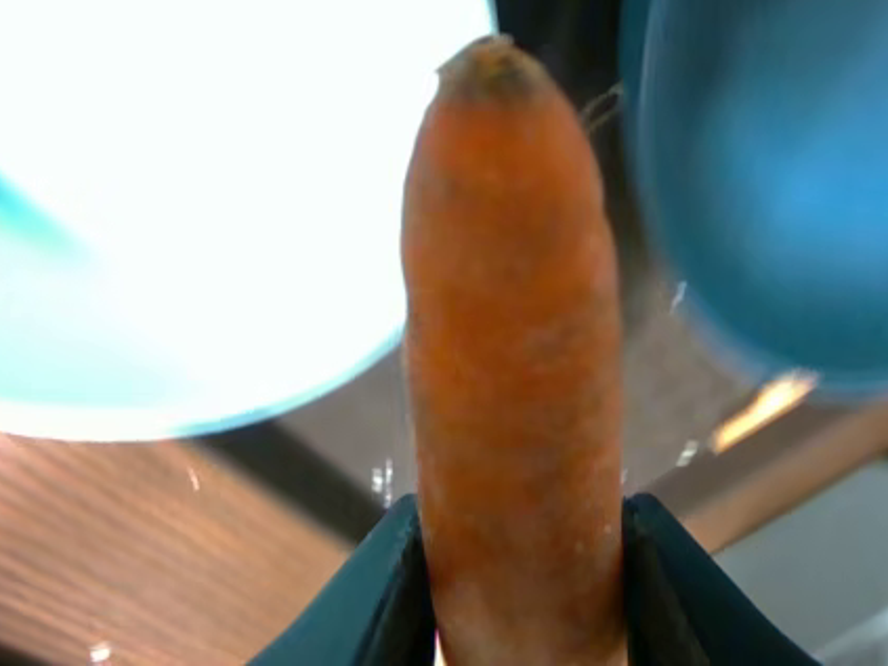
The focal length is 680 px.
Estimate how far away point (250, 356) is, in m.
0.137
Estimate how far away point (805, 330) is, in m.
0.196
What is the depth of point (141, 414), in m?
0.127
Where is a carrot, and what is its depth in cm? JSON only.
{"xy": [511, 343], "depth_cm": 6.8}
